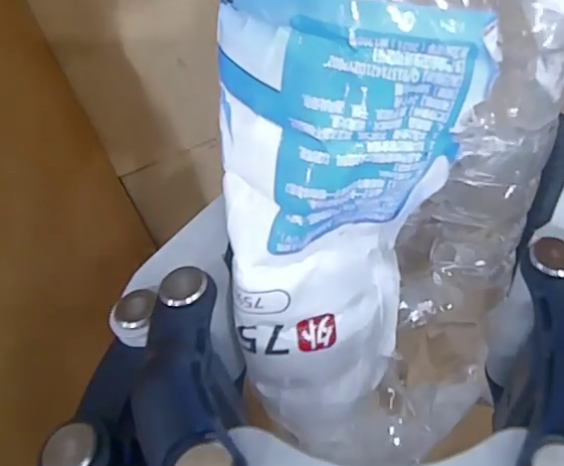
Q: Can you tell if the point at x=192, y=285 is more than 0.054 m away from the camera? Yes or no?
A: Yes
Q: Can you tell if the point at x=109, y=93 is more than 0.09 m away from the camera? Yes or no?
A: Yes
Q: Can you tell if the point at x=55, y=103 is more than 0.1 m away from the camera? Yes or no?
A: Yes
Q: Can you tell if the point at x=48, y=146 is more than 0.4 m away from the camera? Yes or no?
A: No
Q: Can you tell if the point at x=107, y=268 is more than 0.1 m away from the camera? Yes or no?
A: Yes
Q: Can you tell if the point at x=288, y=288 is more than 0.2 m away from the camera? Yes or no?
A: No
